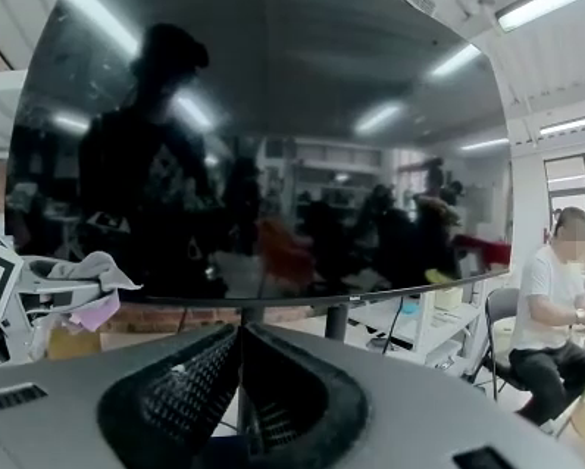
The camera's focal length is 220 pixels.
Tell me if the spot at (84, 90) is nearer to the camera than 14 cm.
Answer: no
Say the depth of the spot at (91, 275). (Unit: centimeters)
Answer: 21.7 cm
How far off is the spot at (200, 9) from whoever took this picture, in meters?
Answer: 0.248 m
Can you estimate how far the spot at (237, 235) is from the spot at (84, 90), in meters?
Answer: 0.345 m
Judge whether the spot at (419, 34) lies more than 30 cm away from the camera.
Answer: yes
